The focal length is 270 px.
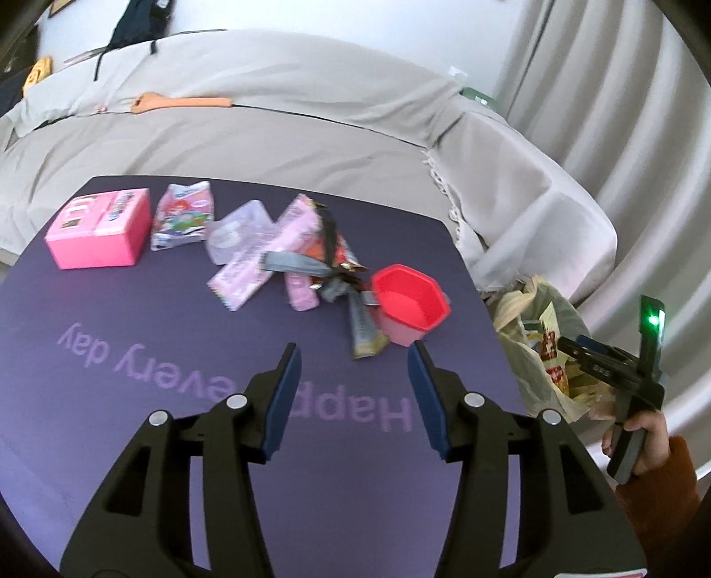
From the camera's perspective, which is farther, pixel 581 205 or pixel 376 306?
pixel 581 205

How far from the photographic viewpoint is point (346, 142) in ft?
1.99

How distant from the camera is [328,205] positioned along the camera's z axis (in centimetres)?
34.8

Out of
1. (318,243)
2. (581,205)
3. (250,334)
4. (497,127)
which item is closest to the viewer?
(250,334)

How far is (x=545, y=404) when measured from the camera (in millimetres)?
243

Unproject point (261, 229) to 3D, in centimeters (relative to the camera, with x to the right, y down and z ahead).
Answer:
(-9.2, -5.5, 26.0)

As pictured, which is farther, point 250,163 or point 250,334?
point 250,163

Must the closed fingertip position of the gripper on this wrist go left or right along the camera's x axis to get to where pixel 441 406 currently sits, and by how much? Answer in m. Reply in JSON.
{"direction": "right", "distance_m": 0.028}

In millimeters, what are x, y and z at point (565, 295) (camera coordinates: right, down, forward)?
(470, 27, 470)

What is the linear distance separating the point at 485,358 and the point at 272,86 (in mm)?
909

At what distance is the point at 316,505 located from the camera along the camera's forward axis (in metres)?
0.12

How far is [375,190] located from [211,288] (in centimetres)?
36.7

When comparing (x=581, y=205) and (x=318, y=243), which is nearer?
(x=318, y=243)

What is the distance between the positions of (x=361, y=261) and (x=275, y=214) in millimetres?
116

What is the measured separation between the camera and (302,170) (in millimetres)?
461

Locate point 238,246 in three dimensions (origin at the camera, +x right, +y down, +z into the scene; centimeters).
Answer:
(-10.7, -3.5, 23.8)

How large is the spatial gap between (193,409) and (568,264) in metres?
0.62

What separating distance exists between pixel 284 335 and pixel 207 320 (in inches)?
2.47

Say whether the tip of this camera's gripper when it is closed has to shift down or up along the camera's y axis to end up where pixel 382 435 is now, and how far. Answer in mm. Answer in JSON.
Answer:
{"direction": "down", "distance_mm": 69}

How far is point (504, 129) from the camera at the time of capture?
0.53 metres

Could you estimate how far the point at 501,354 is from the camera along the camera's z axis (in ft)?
0.82

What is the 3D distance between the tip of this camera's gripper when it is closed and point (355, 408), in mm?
69

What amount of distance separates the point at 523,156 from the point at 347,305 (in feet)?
1.45

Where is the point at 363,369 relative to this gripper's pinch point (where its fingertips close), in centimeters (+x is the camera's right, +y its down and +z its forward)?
(0.8, 3.0, 6.9)

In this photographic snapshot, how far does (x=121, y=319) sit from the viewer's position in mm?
159

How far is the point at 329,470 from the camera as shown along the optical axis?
0.461 feet

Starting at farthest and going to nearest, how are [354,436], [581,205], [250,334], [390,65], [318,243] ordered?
1. [390,65]
2. [581,205]
3. [318,243]
4. [250,334]
5. [354,436]
